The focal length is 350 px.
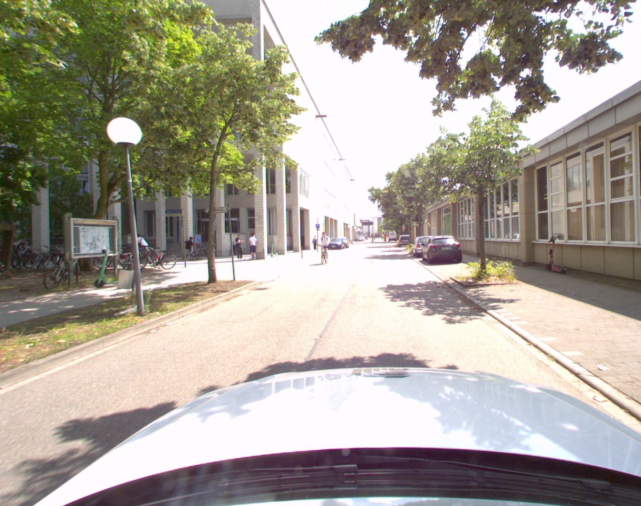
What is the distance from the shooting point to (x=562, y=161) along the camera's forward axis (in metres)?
11.2

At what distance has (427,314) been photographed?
6676mm

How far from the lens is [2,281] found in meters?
14.2

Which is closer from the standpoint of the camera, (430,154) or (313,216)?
(430,154)

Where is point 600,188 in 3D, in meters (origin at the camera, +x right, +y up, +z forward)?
(8.53, 1.92, 9.33)

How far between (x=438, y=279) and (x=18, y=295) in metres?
12.2

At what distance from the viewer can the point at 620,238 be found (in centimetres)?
864

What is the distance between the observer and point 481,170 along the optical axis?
969 cm

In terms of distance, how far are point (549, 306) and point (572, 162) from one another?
7447 mm

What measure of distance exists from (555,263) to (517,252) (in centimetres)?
364

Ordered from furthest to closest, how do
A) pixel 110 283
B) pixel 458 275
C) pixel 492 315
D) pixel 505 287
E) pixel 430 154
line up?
pixel 110 283
pixel 458 275
pixel 430 154
pixel 505 287
pixel 492 315

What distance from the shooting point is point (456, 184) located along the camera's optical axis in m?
10.1

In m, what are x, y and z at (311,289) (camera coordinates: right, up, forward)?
(-0.19, -1.06, 10.55)

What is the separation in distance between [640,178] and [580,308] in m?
4.59

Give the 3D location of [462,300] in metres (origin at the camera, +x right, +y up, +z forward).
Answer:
(3.38, -1.12, 7.88)

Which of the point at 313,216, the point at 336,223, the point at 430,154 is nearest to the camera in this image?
the point at 430,154

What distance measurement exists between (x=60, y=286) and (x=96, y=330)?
6.70 meters

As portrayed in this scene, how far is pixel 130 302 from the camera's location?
8.96m

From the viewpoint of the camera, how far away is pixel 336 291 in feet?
32.0

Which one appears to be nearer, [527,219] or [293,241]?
[527,219]

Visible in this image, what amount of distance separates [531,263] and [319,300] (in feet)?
33.7

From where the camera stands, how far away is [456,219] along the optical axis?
28.5m

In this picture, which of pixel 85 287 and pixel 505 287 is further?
pixel 85 287
